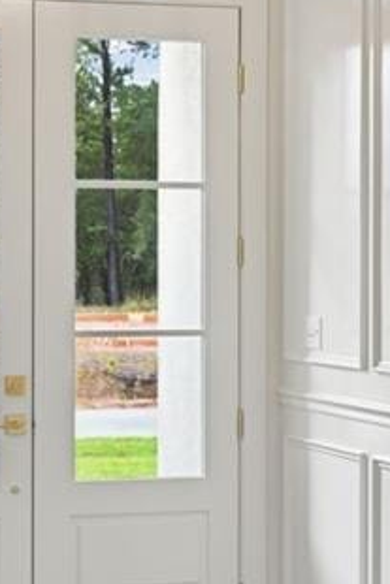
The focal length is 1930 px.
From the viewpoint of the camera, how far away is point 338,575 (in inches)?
238

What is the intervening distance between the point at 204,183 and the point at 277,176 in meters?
0.26

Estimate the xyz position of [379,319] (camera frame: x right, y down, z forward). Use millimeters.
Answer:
(546, 81, 5690)

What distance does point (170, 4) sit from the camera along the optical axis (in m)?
6.47

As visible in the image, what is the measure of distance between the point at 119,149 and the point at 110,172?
8 cm

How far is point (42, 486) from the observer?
21.0 feet

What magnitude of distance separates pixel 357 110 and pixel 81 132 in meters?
1.05

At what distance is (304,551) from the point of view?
250 inches

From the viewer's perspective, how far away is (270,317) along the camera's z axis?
6588 mm

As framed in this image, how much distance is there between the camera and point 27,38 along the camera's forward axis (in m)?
6.35

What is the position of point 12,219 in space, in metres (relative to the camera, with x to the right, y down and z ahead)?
(-0.60, -0.24, 6.32)

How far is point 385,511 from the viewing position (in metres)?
5.69

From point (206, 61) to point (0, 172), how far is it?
799 mm

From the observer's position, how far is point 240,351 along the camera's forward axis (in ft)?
21.5

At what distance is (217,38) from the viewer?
6.52 m

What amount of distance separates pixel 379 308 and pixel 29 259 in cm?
128

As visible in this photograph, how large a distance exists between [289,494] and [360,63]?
5.13 ft

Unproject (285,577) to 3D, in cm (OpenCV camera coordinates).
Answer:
(31, 96, 653)
